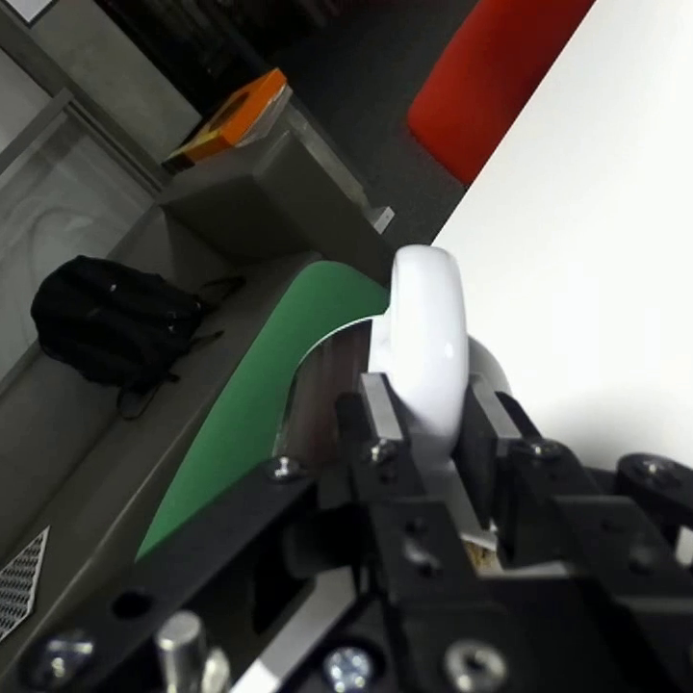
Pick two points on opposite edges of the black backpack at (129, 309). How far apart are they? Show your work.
Actual span ~ 35.3 cm
Edge pixels: (79, 372), (157, 275)
Span in the image = sqrt((157 - 79)**2 + (372 - 275)**2) = 124 px
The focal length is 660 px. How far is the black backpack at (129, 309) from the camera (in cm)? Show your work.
Depth = focal length * actual span / span in the image = 660 * 35.3 / 124 = 187.9 cm
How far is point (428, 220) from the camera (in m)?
2.22
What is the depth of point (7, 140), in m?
2.43
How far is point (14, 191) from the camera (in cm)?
241.4
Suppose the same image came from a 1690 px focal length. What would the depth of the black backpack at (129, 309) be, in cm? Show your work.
Depth = focal length * actual span / span in the image = 1690 * 35.3 / 124 = 481.1 cm
